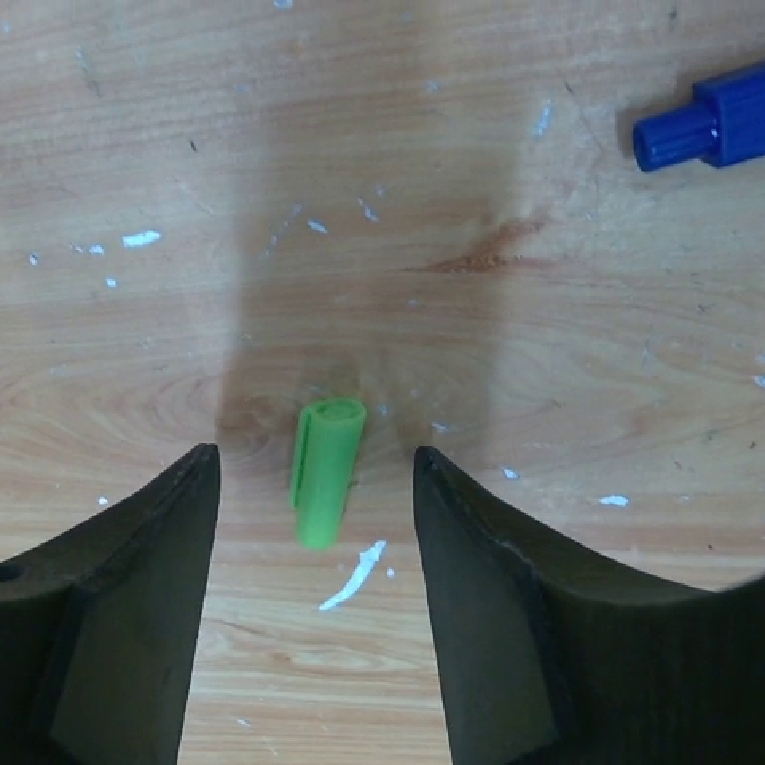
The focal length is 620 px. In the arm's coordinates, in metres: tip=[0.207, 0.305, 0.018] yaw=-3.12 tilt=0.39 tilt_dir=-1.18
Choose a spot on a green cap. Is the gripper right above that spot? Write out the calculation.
Green cap: pixel (330, 429)
Going straight down, the gripper lands at: (293, 459)
Offset right in the image ≈ 0.009 m
Offset up in the image ≈ 0.013 m
Image right, in the arm's axes = (cos(yaw), sin(yaw)) = (cos(-3.12), sin(-3.12)) = (-1.000, -0.022)
Image up, in the arm's axes = (-sin(yaw), cos(yaw)) = (0.022, -1.000)
Move = offset right × image right + offset up × image up = 0.009 × (-1.000, -0.022) + 0.013 × (0.022, -1.000) = (-0.009, -0.013) m
Target = tip + move = (0.207, 0.305) + (-0.009, -0.013) = (0.198, 0.292) m
Distance to move = √((-0.009)² + (-0.013)²) = 0.016 m
Lined up (within 0.02 m)? 0.016 < 0.02, so yes
